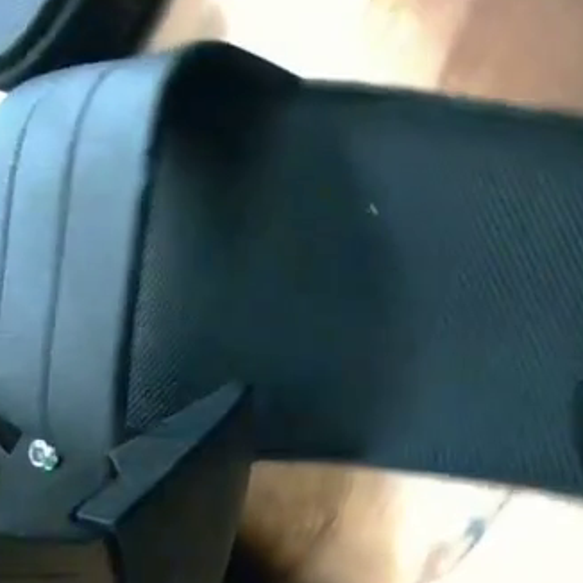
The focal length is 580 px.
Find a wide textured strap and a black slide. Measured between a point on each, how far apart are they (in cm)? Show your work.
Wide textured strap: pixel (58, 174), depth ≈ 11.6 cm
Black slide: pixel (403, 254), depth ≈ 12.2 cm
Gap in the image plane ≈ 7.2 cm
Depth gap = 12.2 - 11.6 = 0.6 cm
Straight-line distance = sqrt(gap in the image plane^2 + depth gap^2) = sqrt(7.2^2 + 0.6^2) = 7.2 cm
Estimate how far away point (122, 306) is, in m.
0.109
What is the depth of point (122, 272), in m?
0.108
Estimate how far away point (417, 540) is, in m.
0.155
